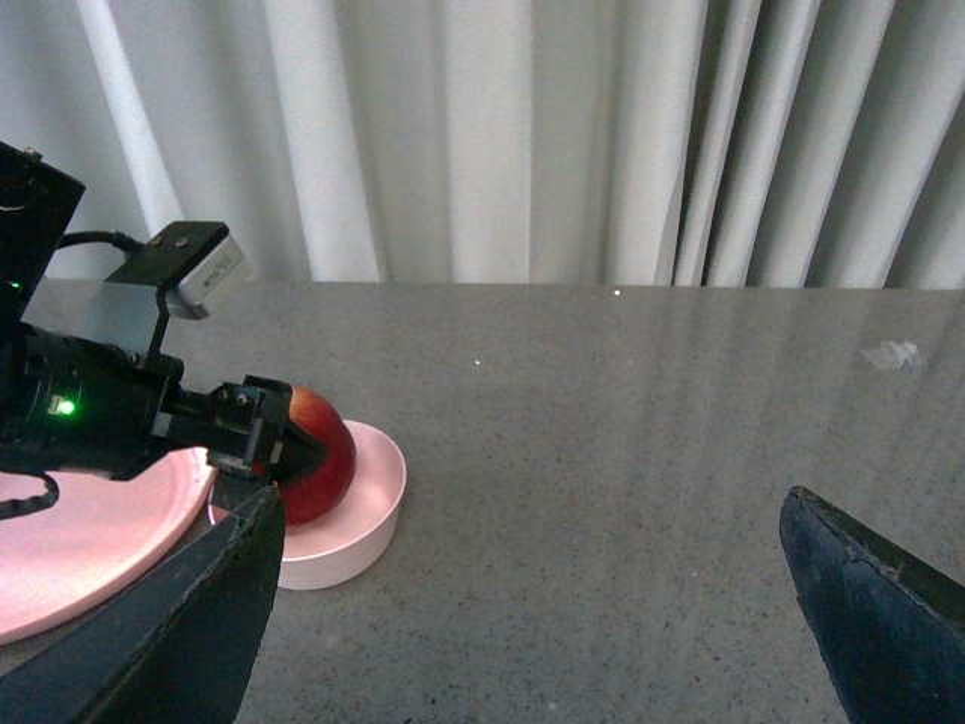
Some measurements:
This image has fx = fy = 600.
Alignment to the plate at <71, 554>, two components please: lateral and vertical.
The horizontal and vertical correction to target the plate at <71, 554> is 270 mm left and 222 mm down.
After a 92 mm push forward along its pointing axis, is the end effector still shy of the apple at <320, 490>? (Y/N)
Y
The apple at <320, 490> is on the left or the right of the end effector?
To center on the apple at <320, 490>, the arm must translate left.
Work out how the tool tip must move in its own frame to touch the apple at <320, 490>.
Measured from the fingertips in the gripper's frame, the apple at <320, 490> lies 106 mm left, 175 mm down and 199 mm forward.
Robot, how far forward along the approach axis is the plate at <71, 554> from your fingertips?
The along-axis distance from the fingertips to the plate at <71, 554> works out to 191 mm.
